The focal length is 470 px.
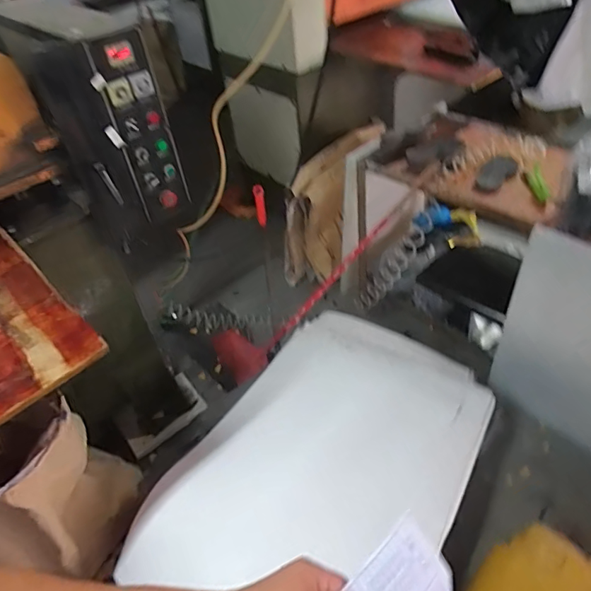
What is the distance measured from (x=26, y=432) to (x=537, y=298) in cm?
143.7

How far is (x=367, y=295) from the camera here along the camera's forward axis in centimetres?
185.6

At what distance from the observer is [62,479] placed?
1.19 m

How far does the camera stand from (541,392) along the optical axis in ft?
5.01

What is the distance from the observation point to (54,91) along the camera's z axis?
1.01m

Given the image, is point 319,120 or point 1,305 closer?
point 1,305

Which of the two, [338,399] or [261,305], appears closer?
[338,399]

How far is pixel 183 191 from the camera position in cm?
128.6

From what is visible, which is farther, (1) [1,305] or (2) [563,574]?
(2) [563,574]

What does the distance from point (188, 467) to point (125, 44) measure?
109.8cm

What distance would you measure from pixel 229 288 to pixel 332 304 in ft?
1.78

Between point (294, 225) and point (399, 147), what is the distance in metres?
0.57

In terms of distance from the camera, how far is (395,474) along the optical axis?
1274mm

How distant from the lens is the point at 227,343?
192.3 centimetres

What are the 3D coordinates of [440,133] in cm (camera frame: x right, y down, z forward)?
(49.3, -55.0, 151.7)

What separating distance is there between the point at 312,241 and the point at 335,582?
5.441 ft

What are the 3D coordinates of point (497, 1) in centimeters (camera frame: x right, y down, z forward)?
(47.0, -68.3, 100.6)

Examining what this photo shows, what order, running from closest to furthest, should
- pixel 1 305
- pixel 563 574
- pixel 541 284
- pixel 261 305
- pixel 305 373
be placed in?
pixel 1 305 → pixel 563 574 → pixel 541 284 → pixel 305 373 → pixel 261 305

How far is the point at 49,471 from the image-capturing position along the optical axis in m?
1.08

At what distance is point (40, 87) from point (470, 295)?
145.8 cm

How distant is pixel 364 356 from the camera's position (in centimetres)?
153.7

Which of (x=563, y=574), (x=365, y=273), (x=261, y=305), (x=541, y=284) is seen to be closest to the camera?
(x=563, y=574)

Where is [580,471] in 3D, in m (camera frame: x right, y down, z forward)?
(0.924, 0.563, 1.543)
